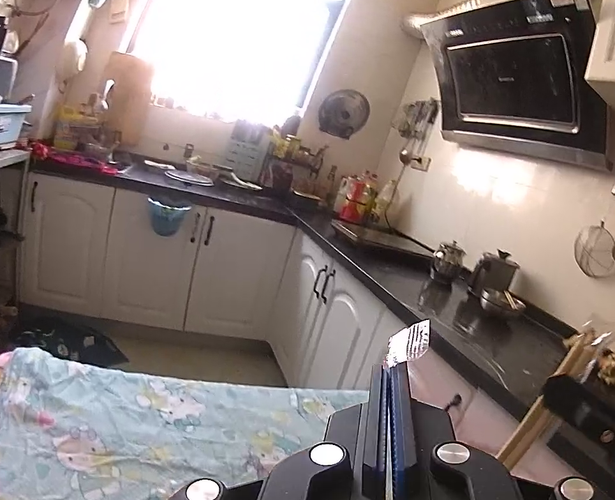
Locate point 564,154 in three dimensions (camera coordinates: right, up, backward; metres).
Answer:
(0.817, 0.334, -1.061)

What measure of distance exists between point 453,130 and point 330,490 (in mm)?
1766

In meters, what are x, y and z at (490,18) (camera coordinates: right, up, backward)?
(0.600, 0.849, -1.120)

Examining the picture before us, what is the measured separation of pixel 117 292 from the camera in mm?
1590

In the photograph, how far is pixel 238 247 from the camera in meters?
1.705

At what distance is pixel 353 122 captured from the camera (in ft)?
7.294

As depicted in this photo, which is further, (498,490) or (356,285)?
(356,285)

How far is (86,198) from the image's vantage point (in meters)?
1.434

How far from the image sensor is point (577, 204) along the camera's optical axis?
41.46 inches

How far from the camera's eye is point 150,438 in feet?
1.620

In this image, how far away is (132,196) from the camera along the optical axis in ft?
4.898

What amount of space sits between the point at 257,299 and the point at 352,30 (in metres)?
1.631

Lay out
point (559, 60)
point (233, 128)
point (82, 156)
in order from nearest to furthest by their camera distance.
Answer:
point (559, 60) < point (82, 156) < point (233, 128)

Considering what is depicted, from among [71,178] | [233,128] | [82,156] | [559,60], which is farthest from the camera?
[233,128]

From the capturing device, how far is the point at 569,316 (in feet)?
3.327

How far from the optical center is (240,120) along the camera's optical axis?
81.60 inches

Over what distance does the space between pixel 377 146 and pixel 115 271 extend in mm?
1608

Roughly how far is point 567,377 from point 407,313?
76.7 centimetres

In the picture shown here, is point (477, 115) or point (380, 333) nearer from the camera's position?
point (380, 333)

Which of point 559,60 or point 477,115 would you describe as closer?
point 559,60

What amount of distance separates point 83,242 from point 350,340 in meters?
1.178

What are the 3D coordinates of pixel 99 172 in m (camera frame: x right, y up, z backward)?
(-0.859, 0.323, -1.425)

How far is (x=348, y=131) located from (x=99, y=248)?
4.871 feet
